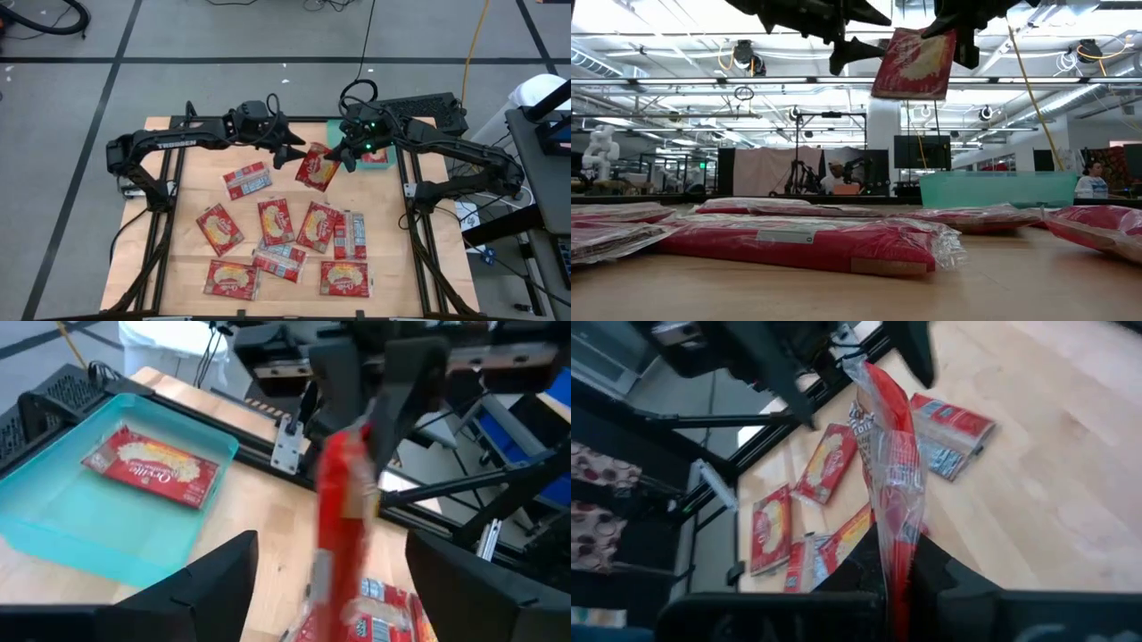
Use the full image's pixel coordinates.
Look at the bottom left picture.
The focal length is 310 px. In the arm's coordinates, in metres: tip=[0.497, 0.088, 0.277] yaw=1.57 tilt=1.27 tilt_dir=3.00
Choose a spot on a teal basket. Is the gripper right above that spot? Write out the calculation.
Teal basket: at (57, 534)
Spot straight below the gripper: (332, 547)
Error right in the image ≈ -0.198 m
Error up in the image ≈ 0.161 m
Image right, in the arm's axes = (cos(yaw), sin(yaw)) = (cos(1.57), sin(1.57)) = (0.001, 1.000)
Image up, in the arm's axes = (-sin(yaw), cos(yaw)) = (-1.000, 0.001)
Move = error right · image right + error up · image up = -0.198 · (0.001, 1.000) + 0.161 · (-1.000, 0.001) = (-0.161, -0.198) m
Goal = tip + move = (0.497, 0.088) + (-0.161, -0.198) = (0.336, -0.110) m
Length of the move = √((-0.161)² + (-0.198)²) = 0.255 m
Lined up (within 0.02 m)? 0.255 ≥ 0.02, so no
